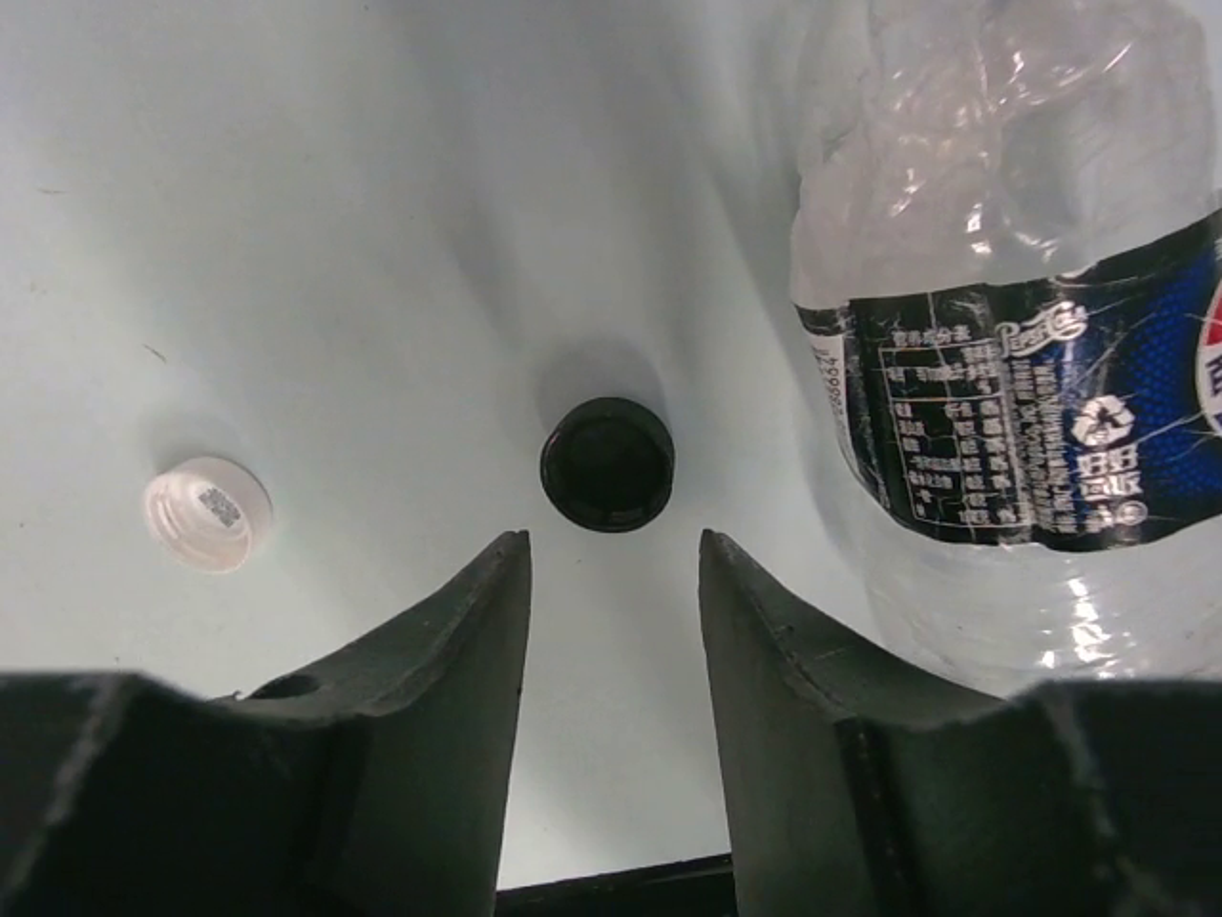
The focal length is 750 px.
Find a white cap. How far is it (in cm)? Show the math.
Pixel: (205, 507)
Opposite edges: (169, 472), (250, 553)
Apparent size = √((250 - 169)² + (553 - 472)²) = 115 px
Physical size ≈ 2.9 cm
Depth = focal length · physical size / apparent size = 750 · 2.9 / 115 = 18.9 cm
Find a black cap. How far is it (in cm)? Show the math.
Pixel: (608, 457)
Opposite edges: (607, 398), (607, 532)
Apparent size = 532 - 398 = 134 px
Physical size ≈ 3.1 cm
Depth = focal length · physical size / apparent size = 750 · 3.1 / 134 = 17.4 cm
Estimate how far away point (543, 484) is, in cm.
17.6
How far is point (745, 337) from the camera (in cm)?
16.4
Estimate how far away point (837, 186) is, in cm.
10.9
